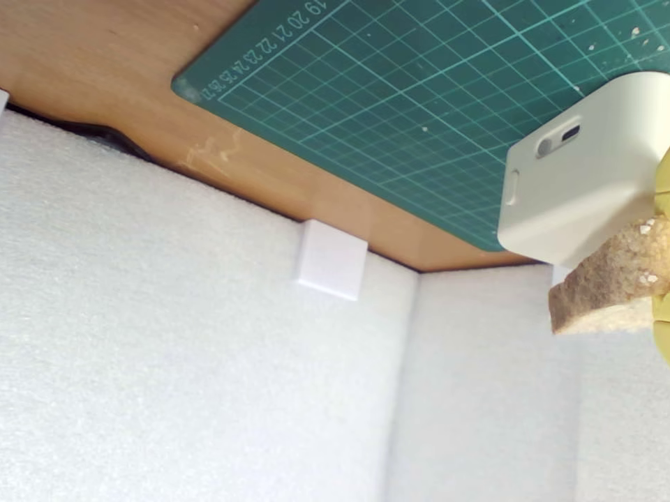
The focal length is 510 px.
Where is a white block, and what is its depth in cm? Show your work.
Pixel: (333, 249)
Edge pixels: (323, 291), (338, 230)
Span in the image = √((338 − 323)² + (291 − 230)²) = 63 px
True span ≈ 6.7 cm
Depth = focal length × true span ÷ span in the image = 510 × 6.7 ÷ 63 = 54.2 cm
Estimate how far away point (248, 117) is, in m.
0.346
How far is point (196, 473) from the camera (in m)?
0.440
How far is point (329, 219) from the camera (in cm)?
52.1
